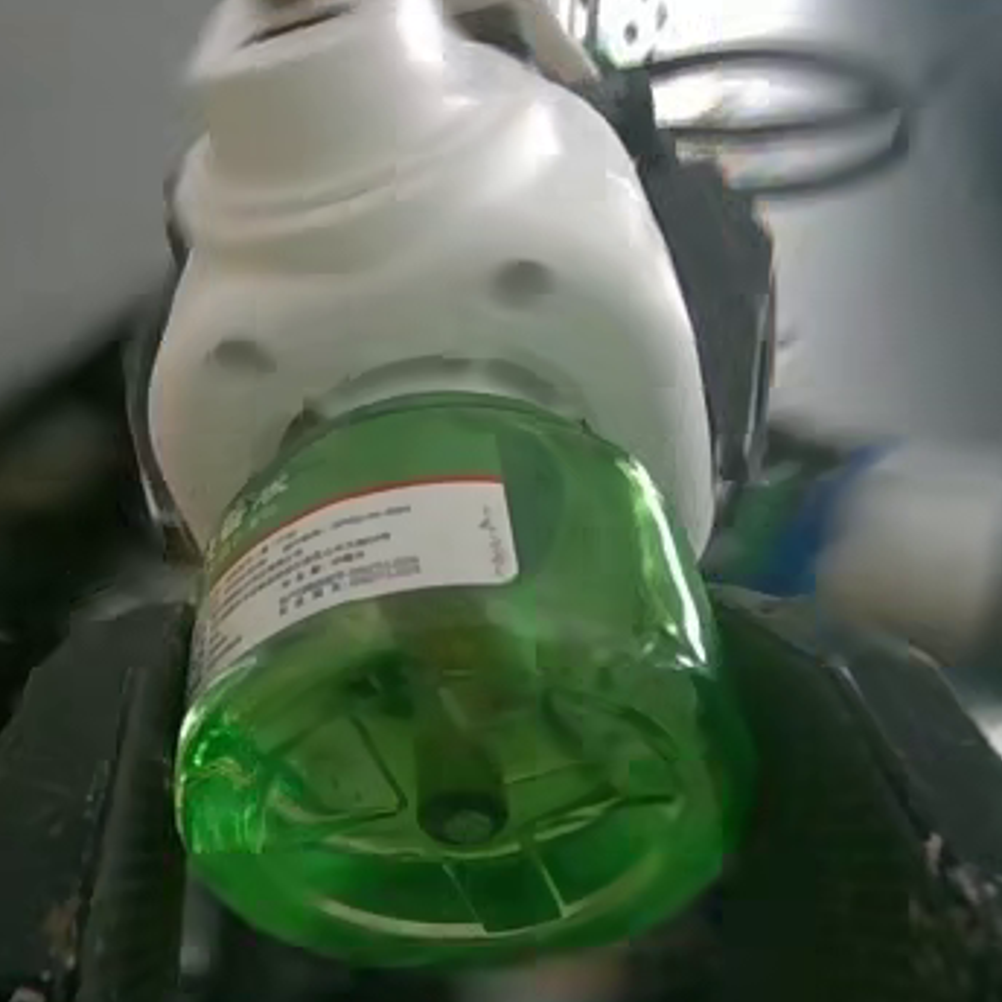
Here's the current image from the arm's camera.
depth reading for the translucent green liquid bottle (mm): 79
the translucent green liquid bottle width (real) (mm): 36
